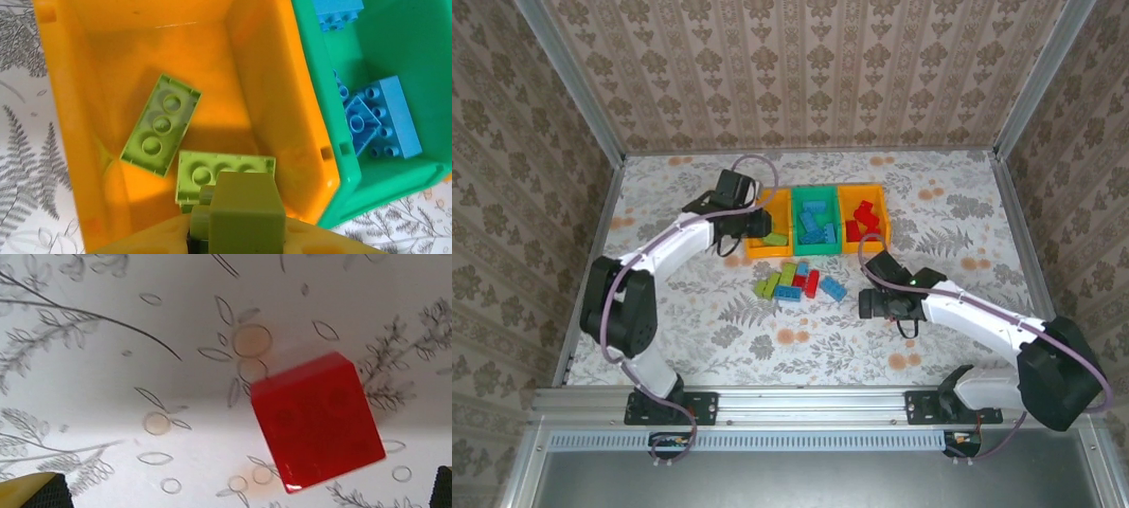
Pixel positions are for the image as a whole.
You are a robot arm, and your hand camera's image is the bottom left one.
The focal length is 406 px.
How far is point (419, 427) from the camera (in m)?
0.14
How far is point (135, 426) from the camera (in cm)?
13.6
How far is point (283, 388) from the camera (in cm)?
11.5
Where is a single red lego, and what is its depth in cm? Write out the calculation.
Pixel: (316, 420)
Endpoints: (295, 366), (337, 476)
Size in pixels = sqrt((337 - 295)^2 + (476 - 366)^2) = 118 px
True size: about 3.5 cm
Distance = focal length * true size / size in pixels = 406 * 3.5 / 118 = 12.0 cm
